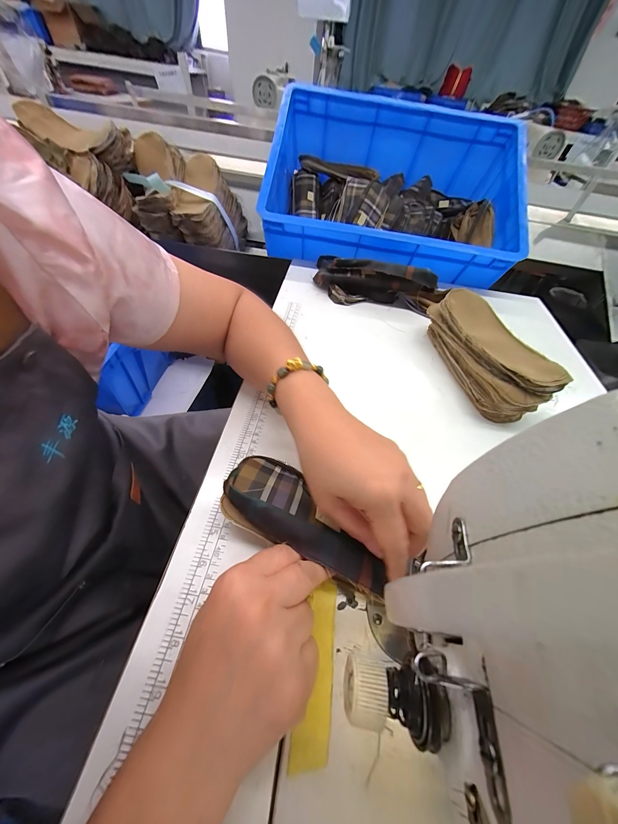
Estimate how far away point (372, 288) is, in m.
0.442
